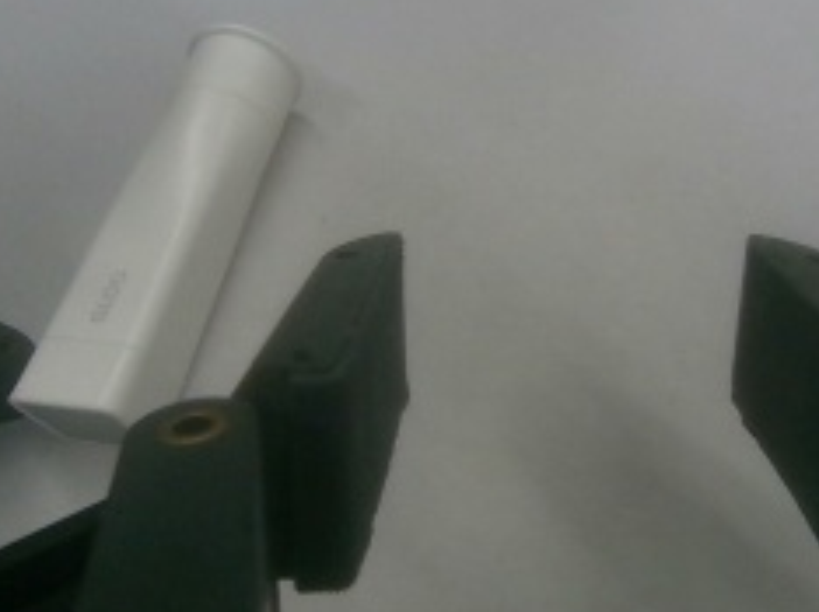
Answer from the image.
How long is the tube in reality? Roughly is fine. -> Approx. 9 centimeters
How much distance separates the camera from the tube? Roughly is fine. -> Approx. 15 centimeters
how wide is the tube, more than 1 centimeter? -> Yes
